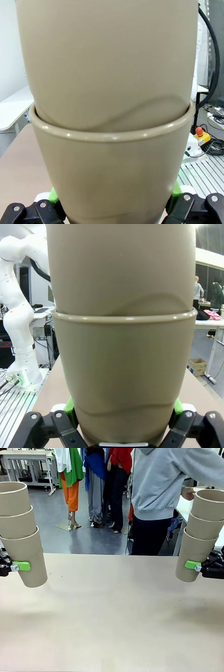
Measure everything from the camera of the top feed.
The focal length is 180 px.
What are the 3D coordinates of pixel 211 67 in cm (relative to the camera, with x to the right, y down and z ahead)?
(229.8, -103.5, 373.2)

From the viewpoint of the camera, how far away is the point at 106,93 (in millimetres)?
61

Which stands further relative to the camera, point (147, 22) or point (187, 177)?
point (187, 177)

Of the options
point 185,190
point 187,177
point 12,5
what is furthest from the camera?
point 12,5

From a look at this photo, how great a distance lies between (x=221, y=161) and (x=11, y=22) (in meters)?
3.266

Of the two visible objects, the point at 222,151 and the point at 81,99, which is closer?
the point at 81,99

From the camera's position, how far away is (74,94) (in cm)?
6.2

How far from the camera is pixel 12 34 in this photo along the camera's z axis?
2.533 metres

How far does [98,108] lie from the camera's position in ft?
0.206

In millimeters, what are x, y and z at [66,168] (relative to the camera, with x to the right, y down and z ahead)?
(-19, 24, 73)

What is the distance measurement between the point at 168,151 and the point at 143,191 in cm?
2.2

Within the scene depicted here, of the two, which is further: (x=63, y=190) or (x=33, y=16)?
(x=63, y=190)

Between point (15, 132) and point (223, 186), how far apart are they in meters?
1.255

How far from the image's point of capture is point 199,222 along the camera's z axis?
85 mm

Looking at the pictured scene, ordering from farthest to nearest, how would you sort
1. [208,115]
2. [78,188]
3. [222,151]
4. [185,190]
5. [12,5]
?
[12,5] > [208,115] > [222,151] > [185,190] > [78,188]

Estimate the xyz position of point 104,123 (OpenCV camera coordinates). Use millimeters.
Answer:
(-3, 4, 65)

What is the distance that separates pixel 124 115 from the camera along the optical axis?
0.211ft

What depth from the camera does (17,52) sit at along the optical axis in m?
2.783

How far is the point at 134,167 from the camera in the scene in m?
0.069

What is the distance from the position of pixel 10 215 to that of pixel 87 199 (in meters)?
0.046

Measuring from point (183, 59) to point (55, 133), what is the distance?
0.055 meters

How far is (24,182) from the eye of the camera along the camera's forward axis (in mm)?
514

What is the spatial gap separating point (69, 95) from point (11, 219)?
0.239 feet
